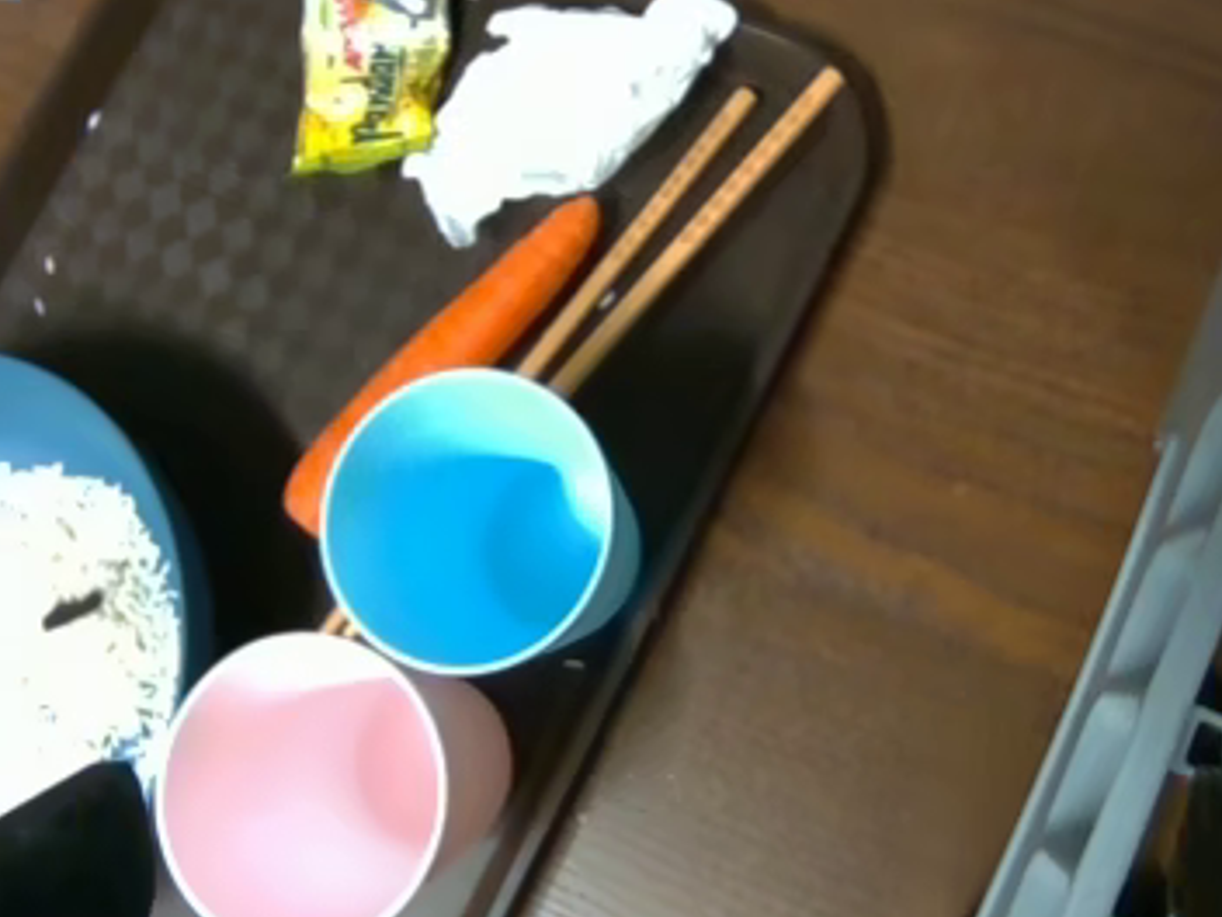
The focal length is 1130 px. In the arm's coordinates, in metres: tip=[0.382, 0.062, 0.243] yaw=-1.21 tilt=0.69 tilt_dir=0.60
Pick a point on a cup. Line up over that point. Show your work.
Cup: at (335, 755)
Spot straight below the gripper: (838, 761)
Error right in the picture ≈ -0.127 m
Error up in the picture ≈ 0.002 m
Picture right, in the arm's axes = (cos(yaw), sin(yaw)) = (cos(-1.21), sin(-1.21)) = (0.353, -0.936)
Picture up, in the arm's axes = (-sin(yaw), cos(yaw)) = (0.936, 0.353)
Move = error right * picture right + error up * picture up = -0.127 * (0.353, -0.936) + 0.002 * (0.936, 0.353) = (-0.043, 0.120) m
Target = tip + move = (0.382, 0.062) + (-0.043, 0.120) = (0.339, 0.182) m
Length of the move = sqrt((-0.043)^2 + 0.120^2) = 0.127 m
Already lined up (within 0.02 m)? 0.127 >= 0.02, so no
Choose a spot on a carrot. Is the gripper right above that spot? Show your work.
Carrot: at (484, 321)
Spot straight below the gripper: (838, 761)
Error right in the picture ≈ -0.106 m
Error up in the picture ≈ 0.134 m
Picture right, in the arm's axes = (cos(yaw), sin(yaw)) = (cos(-1.21), sin(-1.21)) = (0.353, -0.936)
Picture up, in the arm's axes = (-sin(yaw), cos(yaw)) = (0.936, 0.353)
Move = error right * picture right + error up * picture up = -0.106 * (0.353, -0.936) + 0.134 * (0.936, 0.353) = (0.088, 0.147) m
Target = tip + move = (0.382, 0.062) + (0.088, 0.147) = (0.470, 0.209) m
Length of the move = sqrt(0.088^2 + 0.147^2) = 0.171 m
Lined up (within 0.02 m)? 0.171 >= 0.02, so no
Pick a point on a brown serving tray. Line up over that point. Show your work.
Brown serving tray: at (213, 283)
Spot straight below the gripper: (838, 761)
Error right in the picture ≈ -0.219 m
Error up in the picture ≈ 0.163 m
Picture right, in the arm's axes = (cos(yaw), sin(yaw)) = (cos(-1.21), sin(-1.21)) = (0.353, -0.936)
Picture up, in the arm's axes = (-sin(yaw), cos(yaw)) = (0.936, 0.353)
Move = error right * picture right + error up * picture up = -0.219 * (0.353, -0.936) + 0.163 * (0.936, 0.353) = (0.075, 0.263) m
Target = tip + move = (0.382, 0.062) + (0.075, 0.263) = (0.457, 0.325) m
Length of the move = sqrt(0.075^2 + 0.263^2) = 0.273 m
Already lined up (within 0.02 m)? 0.273 >= 0.02, so no
